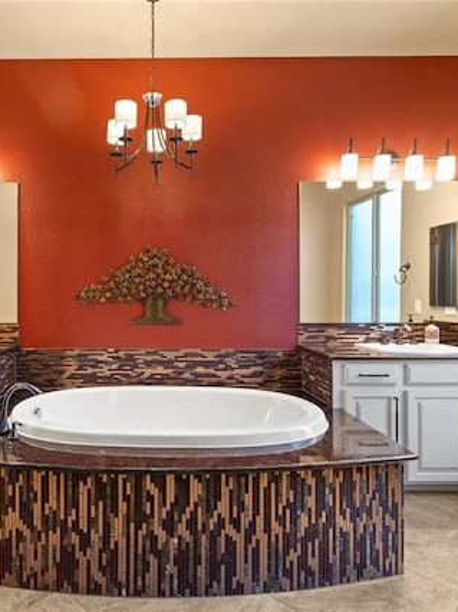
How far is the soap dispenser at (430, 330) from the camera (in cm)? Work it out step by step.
Edge pixels: (431, 316), (431, 344)
True size ≈ 18.8 cm
Size in pixels = 344 - 316 = 28 px
Focal length ≈ 550 px
Distance = focal length * true size / size in pixels = 550 * 18.8 / 28 = 369.3 cm
